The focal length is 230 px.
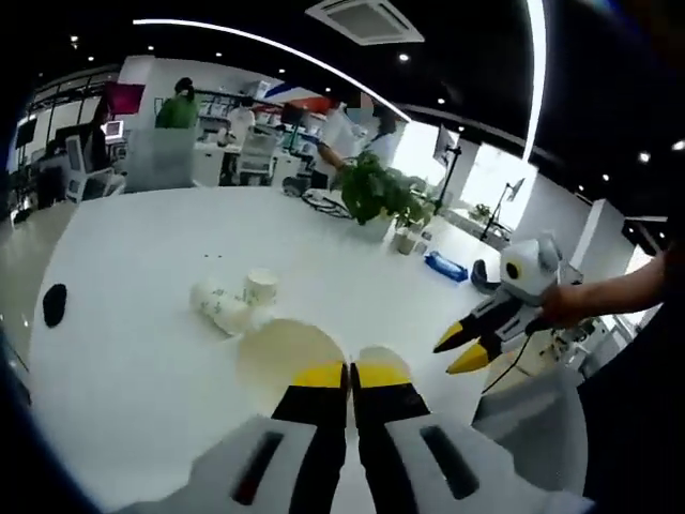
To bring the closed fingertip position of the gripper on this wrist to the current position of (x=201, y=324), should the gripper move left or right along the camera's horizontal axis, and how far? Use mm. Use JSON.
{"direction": "left", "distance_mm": 235}

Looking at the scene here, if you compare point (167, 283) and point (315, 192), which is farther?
point (315, 192)

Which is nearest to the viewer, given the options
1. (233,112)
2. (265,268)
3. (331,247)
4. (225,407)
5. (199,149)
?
(225,407)

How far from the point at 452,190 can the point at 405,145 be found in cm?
171.2

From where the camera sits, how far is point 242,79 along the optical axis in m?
3.201

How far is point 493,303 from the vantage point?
250mm

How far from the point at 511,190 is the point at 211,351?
3.244 m

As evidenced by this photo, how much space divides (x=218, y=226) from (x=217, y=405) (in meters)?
0.526

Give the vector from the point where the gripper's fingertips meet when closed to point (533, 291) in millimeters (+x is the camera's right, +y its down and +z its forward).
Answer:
(211, -10, 64)

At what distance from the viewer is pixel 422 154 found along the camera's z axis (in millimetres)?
5079

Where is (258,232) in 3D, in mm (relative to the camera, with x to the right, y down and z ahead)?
(-266, -67, 630)

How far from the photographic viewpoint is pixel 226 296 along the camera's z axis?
0.297m

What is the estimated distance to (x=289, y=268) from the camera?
526 millimetres

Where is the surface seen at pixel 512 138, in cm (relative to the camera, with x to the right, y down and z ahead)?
(353.6, -252.0, 342.1)

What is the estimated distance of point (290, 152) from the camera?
3.526 m

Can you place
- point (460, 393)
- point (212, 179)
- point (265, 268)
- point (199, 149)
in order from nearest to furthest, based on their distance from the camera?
point (460, 393), point (265, 268), point (199, 149), point (212, 179)

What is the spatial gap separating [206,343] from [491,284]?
2.774 ft

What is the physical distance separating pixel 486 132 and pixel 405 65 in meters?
2.766

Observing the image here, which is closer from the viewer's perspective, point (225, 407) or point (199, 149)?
point (225, 407)

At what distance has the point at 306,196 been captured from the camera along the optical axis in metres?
1.113

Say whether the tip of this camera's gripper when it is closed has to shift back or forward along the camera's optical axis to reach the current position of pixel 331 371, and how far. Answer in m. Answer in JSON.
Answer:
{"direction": "back", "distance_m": 0.025}

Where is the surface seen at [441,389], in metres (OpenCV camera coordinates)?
(0.164, 0.235, 0.322)

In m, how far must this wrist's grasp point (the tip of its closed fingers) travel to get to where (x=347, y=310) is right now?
0.338

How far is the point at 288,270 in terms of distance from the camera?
20.39 inches

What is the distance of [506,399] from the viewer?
26.4cm

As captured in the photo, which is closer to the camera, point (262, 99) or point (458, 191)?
point (262, 99)

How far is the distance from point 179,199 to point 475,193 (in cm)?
564.7
